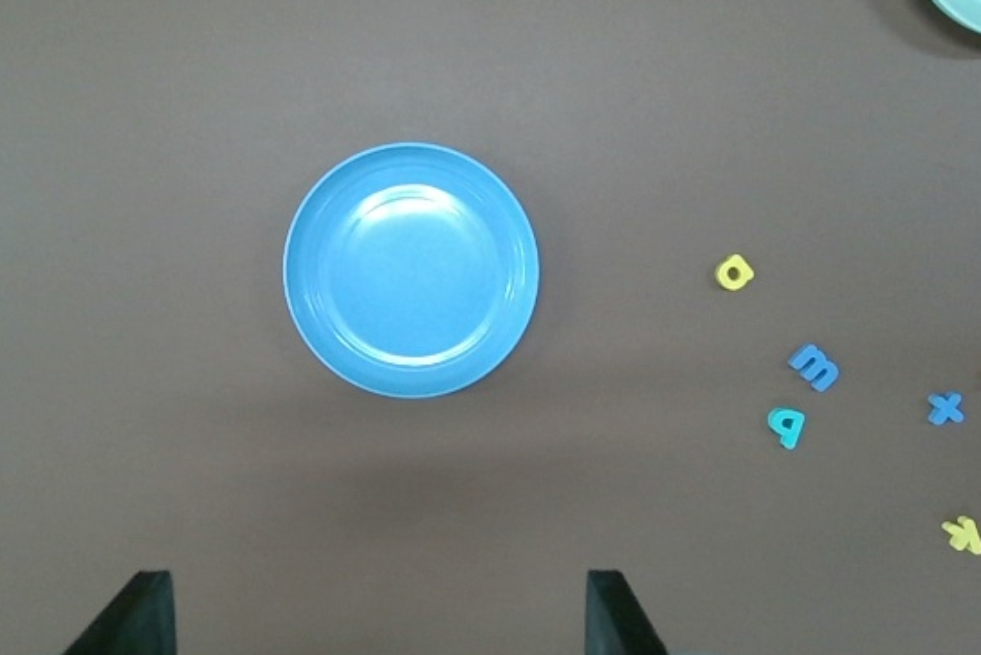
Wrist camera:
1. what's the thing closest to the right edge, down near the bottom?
it's a small yellow toy letter that looks like a k or an x.
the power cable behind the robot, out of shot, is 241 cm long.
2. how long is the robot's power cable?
the power cable is 241 cm long.
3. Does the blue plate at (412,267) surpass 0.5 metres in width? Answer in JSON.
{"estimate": false}
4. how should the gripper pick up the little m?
close the jaws gently on its outer sides, keeping them low since it's small and lies flat.
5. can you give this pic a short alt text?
tableware and toy letters on a grey-brown surface
